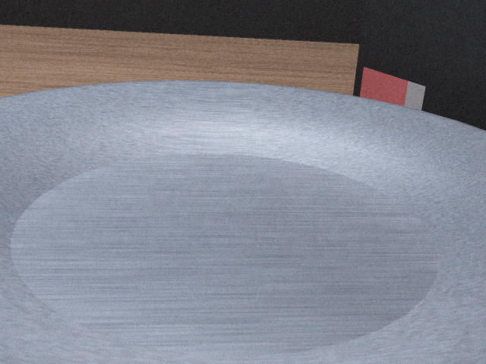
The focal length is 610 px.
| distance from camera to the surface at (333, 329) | 0.152 metres. |
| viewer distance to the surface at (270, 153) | 0.267 metres. |
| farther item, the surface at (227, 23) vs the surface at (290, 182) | The surface at (227, 23). |
